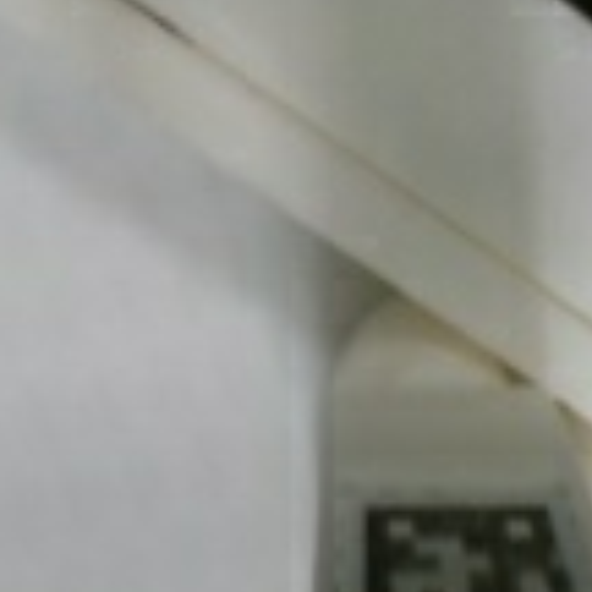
lens-to-point 468,189 distance ... 11cm
point 178,419 camera distance ... 14cm
point 150,211 depth (from camera) ... 14cm
point 402,370 camera distance ... 12cm
